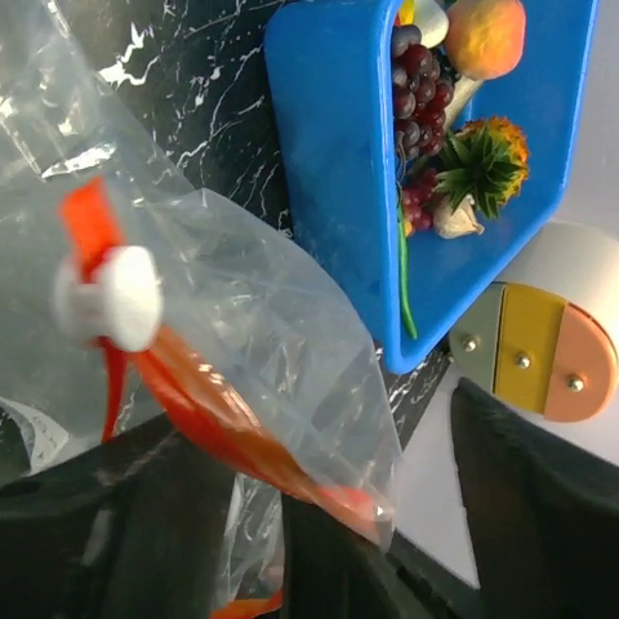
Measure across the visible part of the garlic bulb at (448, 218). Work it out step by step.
Real size: about 4.4 cm
Edges: (434, 221), (475, 214)
Apparent size = sqrt((475 - 434)^2 + (221 - 214)^2) = 42 px
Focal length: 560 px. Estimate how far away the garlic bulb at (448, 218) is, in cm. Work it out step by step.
Distance = focal length * real size / apparent size = 560 * 4.4 / 42 = 58.7 cm
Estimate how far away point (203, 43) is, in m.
0.359
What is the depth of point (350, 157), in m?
0.373
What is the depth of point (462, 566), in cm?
82.5
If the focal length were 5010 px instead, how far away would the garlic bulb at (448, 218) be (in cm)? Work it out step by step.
Distance = focal length * real size / apparent size = 5010 * 4.4 / 42 = 524.9 cm
